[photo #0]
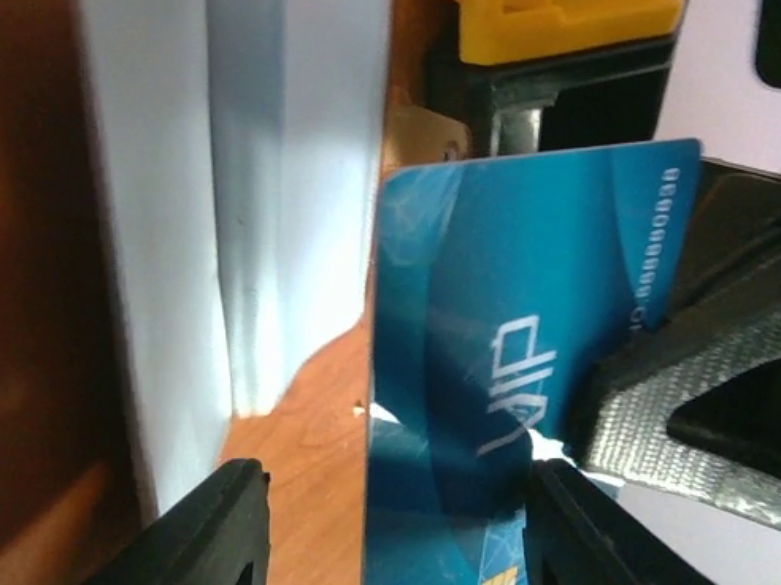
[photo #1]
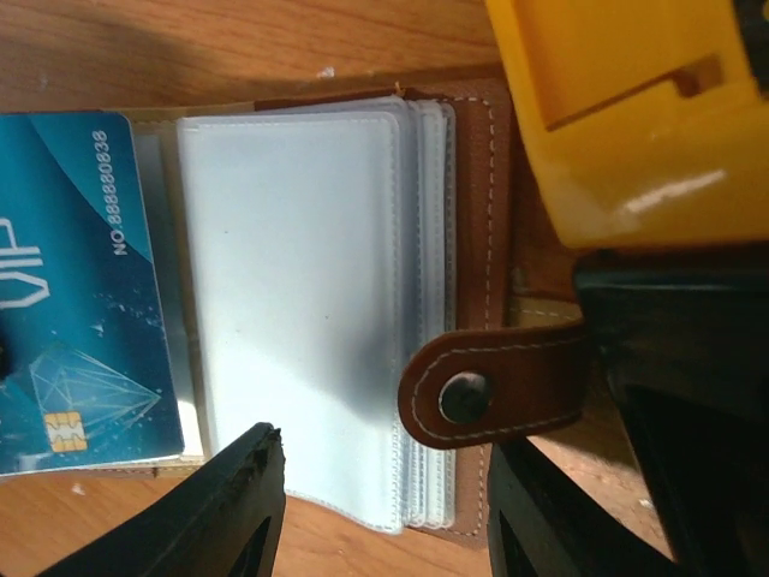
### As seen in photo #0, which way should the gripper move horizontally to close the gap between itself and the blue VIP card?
Right

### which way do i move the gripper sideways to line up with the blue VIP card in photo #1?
Left

